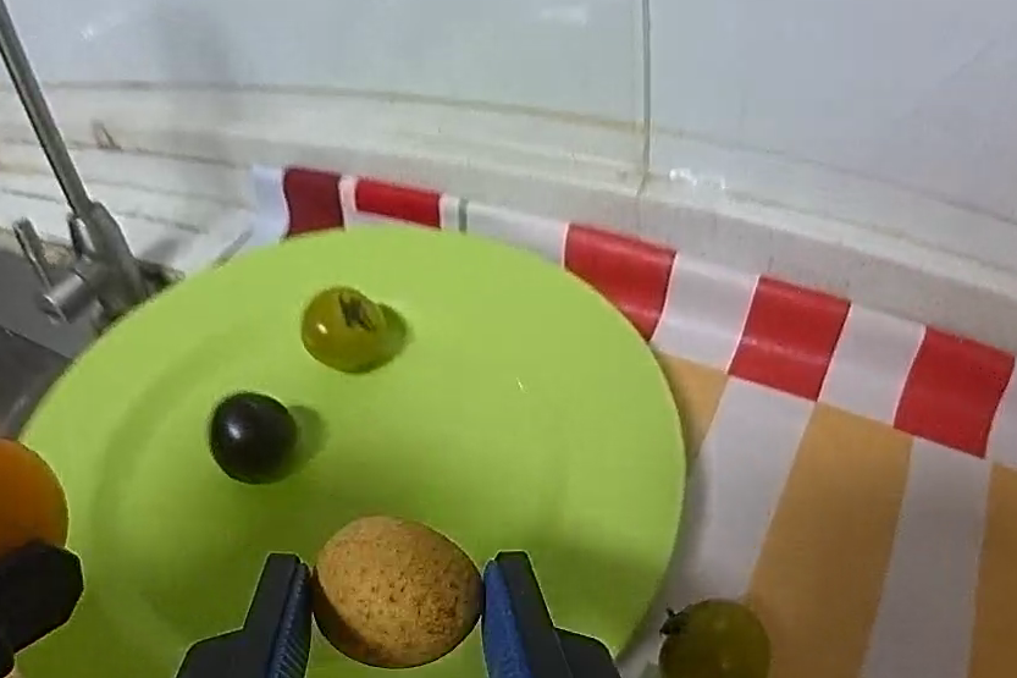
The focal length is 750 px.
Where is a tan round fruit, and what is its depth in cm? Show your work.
Position in the image: (394, 593)
Opposite edges: (397, 518), (397, 670)
Size in the image = 670 - 518 = 152 px
Physical size ≈ 2.4 cm
Depth = focal length * physical size / size in the image = 750 * 2.4 / 152 = 11.8 cm
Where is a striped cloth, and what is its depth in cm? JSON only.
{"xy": [933, 510], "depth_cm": 19.0}
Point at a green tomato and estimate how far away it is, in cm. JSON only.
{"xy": [718, 651], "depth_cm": 15.7}
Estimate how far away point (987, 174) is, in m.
0.183
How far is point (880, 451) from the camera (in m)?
0.209
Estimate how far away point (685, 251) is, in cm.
25.6
